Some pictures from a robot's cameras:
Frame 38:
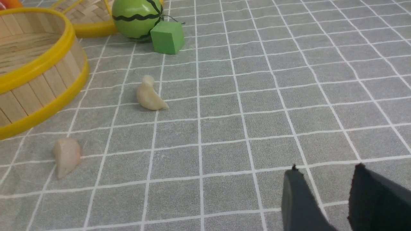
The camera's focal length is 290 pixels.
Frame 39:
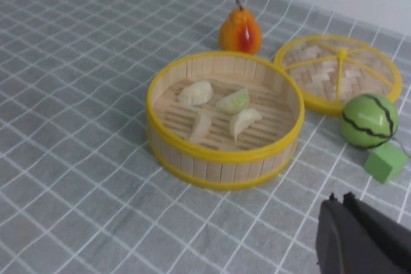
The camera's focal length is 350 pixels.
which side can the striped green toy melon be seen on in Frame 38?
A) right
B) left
B

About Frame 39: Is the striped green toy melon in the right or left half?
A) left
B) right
B

